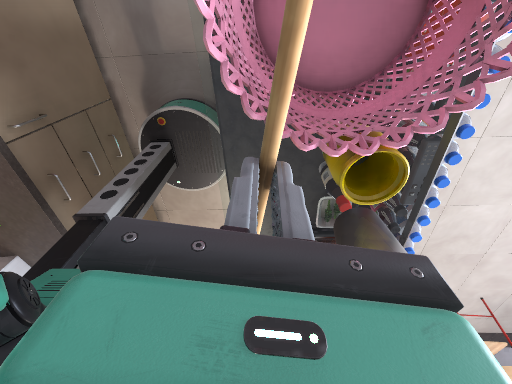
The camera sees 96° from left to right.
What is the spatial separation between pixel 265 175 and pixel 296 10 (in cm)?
8.8

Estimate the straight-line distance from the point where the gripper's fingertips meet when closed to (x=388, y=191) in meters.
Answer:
0.130

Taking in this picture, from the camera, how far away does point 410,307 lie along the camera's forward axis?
6.5 centimetres

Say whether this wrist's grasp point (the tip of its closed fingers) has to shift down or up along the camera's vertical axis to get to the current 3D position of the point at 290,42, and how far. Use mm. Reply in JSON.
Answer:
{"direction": "up", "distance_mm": 58}

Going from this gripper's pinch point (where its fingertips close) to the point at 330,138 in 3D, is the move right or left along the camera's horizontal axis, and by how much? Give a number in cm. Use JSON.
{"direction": "right", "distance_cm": 5.3}

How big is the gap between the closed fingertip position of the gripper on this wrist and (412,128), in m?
0.115

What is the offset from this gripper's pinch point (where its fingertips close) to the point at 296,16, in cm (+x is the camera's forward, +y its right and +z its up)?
(-5.7, 1.2, 6.7)

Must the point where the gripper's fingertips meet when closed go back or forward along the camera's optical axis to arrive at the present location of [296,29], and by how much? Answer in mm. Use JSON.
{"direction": "back", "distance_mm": 54}

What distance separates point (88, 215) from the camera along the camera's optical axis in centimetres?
84.0

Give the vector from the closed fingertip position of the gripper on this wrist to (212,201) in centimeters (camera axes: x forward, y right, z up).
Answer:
(184.9, -38.4, -9.7)

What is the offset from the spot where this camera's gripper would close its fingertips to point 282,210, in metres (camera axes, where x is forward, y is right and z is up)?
(-0.050, 0.007, -0.024)

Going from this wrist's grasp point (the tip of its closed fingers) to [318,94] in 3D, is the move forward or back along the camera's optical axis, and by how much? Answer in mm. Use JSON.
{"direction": "forward", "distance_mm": 66}

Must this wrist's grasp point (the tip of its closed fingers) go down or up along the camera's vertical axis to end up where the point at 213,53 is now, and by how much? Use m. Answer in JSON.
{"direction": "up", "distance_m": 0.071}

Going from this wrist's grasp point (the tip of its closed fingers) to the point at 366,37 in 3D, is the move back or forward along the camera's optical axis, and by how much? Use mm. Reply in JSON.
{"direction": "forward", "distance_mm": 44}

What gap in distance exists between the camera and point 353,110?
8.20 inches

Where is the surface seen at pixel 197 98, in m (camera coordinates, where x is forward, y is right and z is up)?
(1.532, -0.386, 0.617)

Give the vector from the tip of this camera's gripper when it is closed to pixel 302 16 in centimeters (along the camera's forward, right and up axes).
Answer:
(-5.7, 1.5, 6.7)

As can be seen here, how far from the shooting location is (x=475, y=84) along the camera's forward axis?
15.5 centimetres
